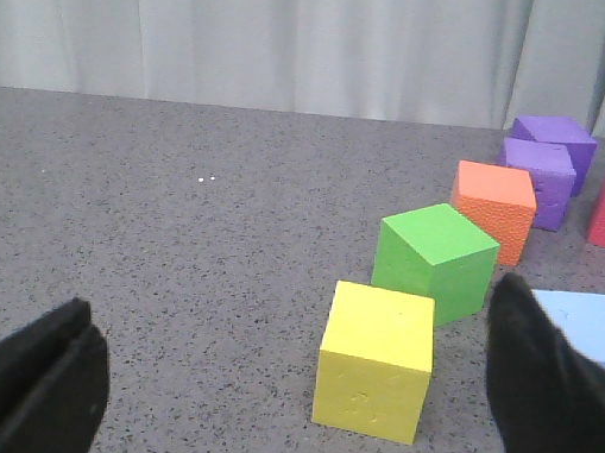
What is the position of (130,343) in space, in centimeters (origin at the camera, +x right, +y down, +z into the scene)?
(-11.4, 7.7, 39.0)

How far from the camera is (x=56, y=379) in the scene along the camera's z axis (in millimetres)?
82

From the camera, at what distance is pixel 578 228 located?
0.538 meters

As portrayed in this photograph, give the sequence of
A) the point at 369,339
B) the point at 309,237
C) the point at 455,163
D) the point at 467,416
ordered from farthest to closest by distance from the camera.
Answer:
1. the point at 455,163
2. the point at 309,237
3. the point at 467,416
4. the point at 369,339

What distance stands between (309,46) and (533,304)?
0.628 m

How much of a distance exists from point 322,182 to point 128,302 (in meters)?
0.236

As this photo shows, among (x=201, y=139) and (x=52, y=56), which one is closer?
(x=201, y=139)

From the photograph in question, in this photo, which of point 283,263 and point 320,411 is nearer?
point 320,411

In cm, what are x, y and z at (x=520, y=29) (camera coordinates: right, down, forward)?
(24.5, -22.2, 65.4)

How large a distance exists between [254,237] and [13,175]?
0.245 metres

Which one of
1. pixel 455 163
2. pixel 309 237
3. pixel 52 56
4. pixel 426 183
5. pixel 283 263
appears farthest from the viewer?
pixel 52 56

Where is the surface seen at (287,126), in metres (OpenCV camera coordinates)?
(-0.018, -0.118, 0.685)

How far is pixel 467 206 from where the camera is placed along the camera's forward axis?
1.507 ft

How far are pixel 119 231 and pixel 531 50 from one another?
0.484 meters

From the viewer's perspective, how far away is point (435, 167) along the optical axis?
2.047 ft

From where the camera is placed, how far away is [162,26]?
0.671 metres

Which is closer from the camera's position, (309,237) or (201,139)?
(309,237)

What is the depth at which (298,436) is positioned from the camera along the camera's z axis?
1.106 ft

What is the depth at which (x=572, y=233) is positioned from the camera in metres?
0.530

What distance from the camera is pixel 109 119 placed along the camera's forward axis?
67.0cm

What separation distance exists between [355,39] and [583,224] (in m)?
0.318

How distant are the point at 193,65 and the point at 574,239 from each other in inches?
18.09

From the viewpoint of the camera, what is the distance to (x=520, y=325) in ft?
0.310
